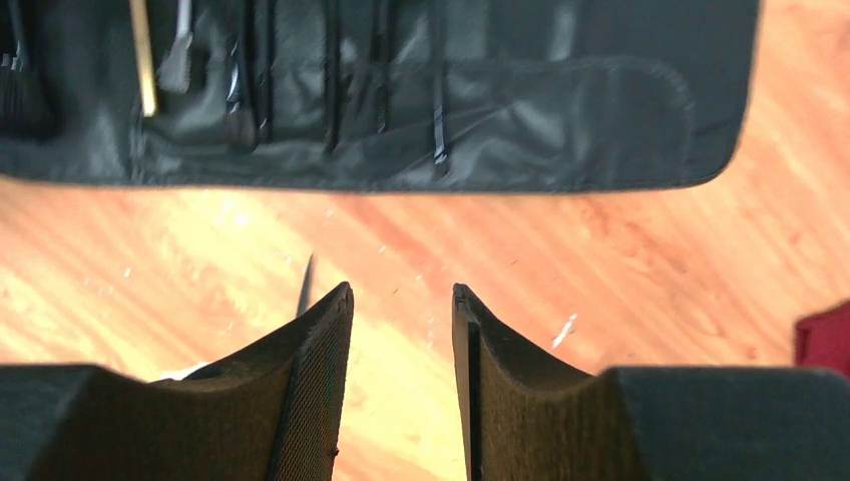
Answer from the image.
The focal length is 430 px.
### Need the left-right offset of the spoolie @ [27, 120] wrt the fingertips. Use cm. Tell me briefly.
22 centimetres to the left, approximately.

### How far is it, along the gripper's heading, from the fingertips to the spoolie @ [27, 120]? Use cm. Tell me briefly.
Roughly 12 centimetres ahead of the tips.

